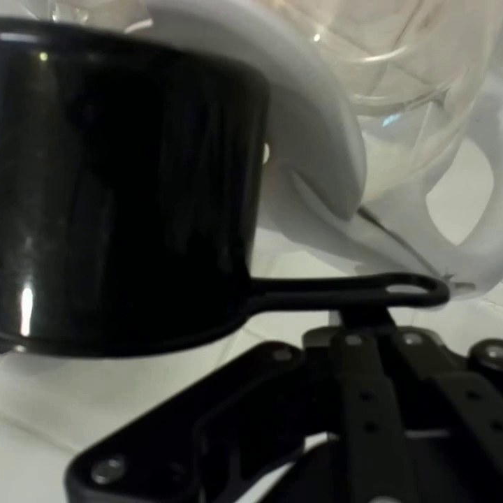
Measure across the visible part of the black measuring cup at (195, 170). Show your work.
Physical size: about 6.2 cm
Endpoints: (188, 348), (201, 54)
Apparent size = sqrt((201 - 188)^2 + (348 - 54)^2) = 294 px
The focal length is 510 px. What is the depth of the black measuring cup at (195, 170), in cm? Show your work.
Distance = focal length * physical size / apparent size = 510 * 6.2 / 294 = 10.8 cm
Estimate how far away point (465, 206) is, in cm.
32.4
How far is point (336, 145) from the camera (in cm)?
14.1
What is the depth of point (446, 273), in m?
0.17
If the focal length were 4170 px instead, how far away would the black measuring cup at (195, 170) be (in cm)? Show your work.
Distance = focal length * physical size / apparent size = 4170 * 6.2 / 294 = 87.9 cm
